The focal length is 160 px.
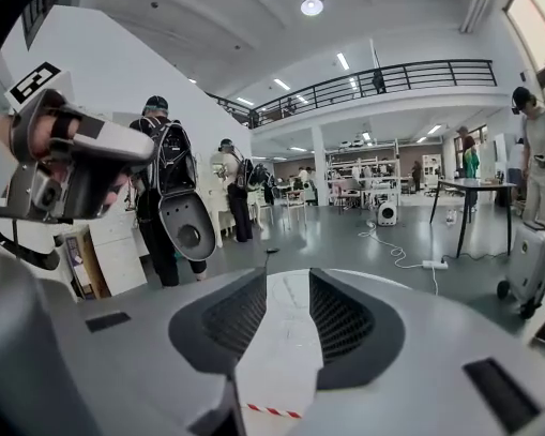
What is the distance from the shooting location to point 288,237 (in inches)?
107.02

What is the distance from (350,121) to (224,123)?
135.74 inches

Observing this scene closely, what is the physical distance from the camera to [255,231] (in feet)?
10.50

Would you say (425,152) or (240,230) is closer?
(240,230)

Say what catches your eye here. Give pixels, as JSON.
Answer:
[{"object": "straw", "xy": [274, 412]}]

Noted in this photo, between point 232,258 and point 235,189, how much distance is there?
3.297 feet

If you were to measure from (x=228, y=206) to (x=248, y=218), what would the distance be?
39.4 centimetres

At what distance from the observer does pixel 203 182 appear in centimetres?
250.8

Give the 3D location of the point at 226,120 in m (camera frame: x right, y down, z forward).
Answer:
(-0.967, -1.939, 2.856)

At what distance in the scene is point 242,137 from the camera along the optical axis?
328.3 cm

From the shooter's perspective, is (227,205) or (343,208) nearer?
(227,205)

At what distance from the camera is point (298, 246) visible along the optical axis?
7.447ft

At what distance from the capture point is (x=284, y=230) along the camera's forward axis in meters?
3.04

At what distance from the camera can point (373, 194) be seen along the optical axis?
3.53m

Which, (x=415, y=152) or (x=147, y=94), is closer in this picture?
(x=147, y=94)

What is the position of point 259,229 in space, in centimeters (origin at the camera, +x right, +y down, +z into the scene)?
(-26.4, 24.4, 333.4)

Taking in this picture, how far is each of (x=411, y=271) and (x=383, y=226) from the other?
54.33 inches

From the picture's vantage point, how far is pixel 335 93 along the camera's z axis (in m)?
3.98
